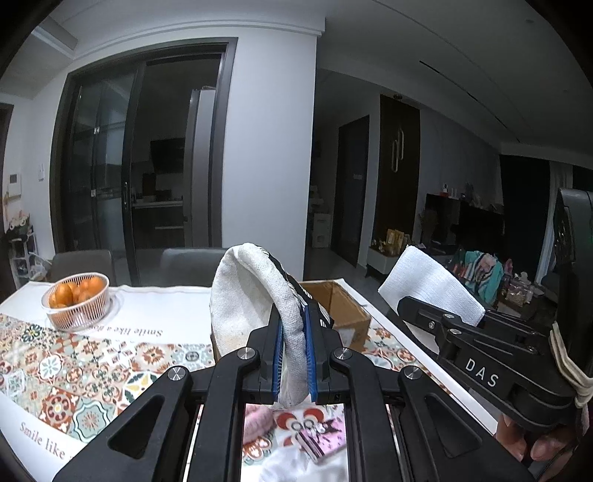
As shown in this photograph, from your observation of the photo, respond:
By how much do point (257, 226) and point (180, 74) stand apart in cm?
197.6

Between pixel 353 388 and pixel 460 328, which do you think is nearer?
pixel 353 388

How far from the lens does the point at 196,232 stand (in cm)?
156.9

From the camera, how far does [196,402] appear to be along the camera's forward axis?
6.0 centimetres

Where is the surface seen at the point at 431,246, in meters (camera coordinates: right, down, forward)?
(1.780, -0.071, 2.574)

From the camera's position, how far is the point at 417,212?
2667 mm

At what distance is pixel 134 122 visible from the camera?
1136 mm

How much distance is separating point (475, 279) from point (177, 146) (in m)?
3.922

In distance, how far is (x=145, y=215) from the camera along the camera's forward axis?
2925mm

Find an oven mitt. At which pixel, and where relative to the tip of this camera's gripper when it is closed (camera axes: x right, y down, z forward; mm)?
[252,293], offset (-24, -10, 1)

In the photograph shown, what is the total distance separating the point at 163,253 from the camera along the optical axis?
70.9cm

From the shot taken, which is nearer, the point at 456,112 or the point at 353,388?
the point at 353,388

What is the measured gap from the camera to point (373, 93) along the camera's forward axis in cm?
217.2

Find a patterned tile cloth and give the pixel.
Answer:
(74, 367)

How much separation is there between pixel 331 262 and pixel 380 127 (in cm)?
194.3

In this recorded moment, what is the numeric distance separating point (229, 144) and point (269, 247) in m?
0.744

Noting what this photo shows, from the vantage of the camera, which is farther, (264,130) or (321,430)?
(264,130)

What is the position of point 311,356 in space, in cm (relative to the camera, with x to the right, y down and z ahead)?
(0.7, 3.8, 7.8)

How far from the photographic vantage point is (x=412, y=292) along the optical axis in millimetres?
152
